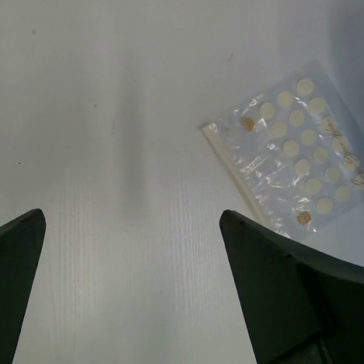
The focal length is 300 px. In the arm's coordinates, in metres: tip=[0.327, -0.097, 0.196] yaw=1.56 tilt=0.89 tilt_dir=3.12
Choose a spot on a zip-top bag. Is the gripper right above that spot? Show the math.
Zip-top bag: at (297, 154)
Spot straight below the gripper: (133, 202)
Gap right in the image ≈ 0.183 m
Gap up in the image ≈ 0.056 m
Image right, in the arm's axes = (cos(yaw), sin(yaw)) = (cos(1.56), sin(1.56)) = (0.011, 1.000)
Image up, in the arm's axes = (-sin(yaw), cos(yaw)) = (-1.000, 0.011)
Move = gap right × image right + gap up × image up = 0.183 × (0.011, 1.000) + 0.056 × (-1.000, 0.011) = (-0.054, 0.184) m
New position = tip + move = (0.327, -0.097) + (-0.054, 0.184) = (0.273, 0.087) m
Distance to move = √((-0.054)² + 0.184²) = 0.192 m
Lined up (within 0.02 m)? 0.192 ≥ 0.02, so no
